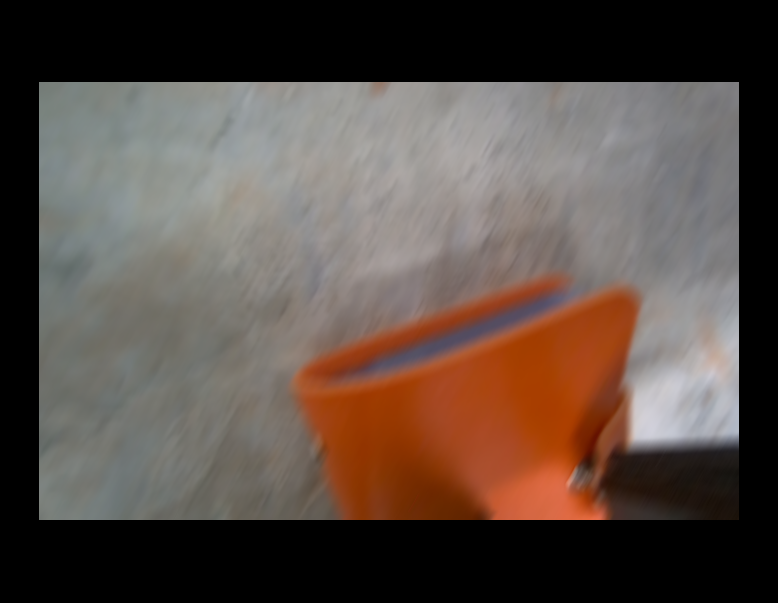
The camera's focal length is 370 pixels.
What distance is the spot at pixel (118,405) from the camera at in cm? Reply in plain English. I'd say 7.5 cm.
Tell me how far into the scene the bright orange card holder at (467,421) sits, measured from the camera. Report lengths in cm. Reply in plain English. Looks like 7.5 cm.
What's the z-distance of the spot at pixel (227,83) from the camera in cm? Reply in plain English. Approximately 6.9 cm.
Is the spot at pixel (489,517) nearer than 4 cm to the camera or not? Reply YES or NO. NO.
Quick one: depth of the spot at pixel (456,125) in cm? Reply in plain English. 8.0 cm or so.
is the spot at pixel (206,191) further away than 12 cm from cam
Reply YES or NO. NO.
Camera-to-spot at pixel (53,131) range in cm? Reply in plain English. 6.5 cm or so.
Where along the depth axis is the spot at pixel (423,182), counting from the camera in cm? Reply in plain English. The depth is 8.0 cm.
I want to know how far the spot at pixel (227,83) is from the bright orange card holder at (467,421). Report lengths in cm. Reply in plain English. Close to 7.3 cm.
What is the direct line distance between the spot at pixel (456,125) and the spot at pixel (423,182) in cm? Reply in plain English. 1.3 cm
